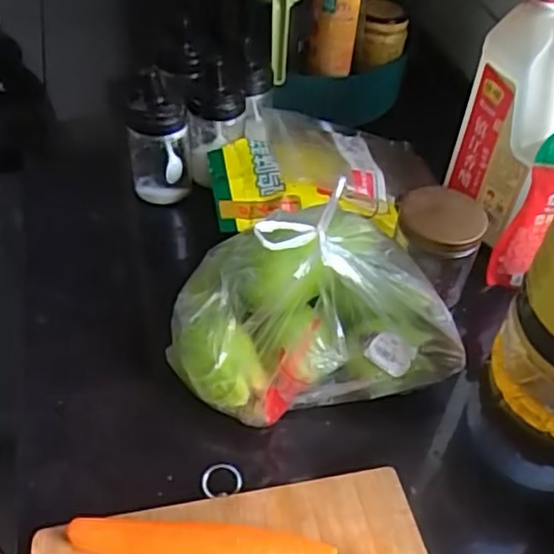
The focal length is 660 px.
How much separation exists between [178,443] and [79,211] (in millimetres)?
368

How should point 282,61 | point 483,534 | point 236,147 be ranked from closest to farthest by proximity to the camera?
point 483,534
point 236,147
point 282,61

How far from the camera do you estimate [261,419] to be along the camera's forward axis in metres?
0.53

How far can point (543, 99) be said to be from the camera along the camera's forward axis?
654 mm

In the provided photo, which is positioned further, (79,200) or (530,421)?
(79,200)

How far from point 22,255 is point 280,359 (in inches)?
20.05

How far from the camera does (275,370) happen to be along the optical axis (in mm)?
508

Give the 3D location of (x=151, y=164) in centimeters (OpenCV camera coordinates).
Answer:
(-13.0, -11.6, 70.5)

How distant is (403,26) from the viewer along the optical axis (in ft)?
2.82

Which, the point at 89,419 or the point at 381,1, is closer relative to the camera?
the point at 89,419

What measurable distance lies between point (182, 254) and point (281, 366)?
0.34 m

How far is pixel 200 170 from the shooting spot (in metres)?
0.74

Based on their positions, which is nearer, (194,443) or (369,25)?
(194,443)

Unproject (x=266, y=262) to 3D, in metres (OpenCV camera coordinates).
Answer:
(-0.008, -0.011, 0.518)

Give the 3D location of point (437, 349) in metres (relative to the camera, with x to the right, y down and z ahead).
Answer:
(0.137, 0.062, 0.555)

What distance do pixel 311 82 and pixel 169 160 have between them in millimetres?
215

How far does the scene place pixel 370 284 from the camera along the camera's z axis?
0.51 metres

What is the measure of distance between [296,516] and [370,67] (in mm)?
614

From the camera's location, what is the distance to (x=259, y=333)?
0.51 meters

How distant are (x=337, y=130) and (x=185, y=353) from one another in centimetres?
37.1

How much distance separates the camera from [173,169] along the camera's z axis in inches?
28.05

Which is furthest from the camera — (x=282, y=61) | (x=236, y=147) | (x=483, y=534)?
(x=282, y=61)

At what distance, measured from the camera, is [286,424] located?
566 mm
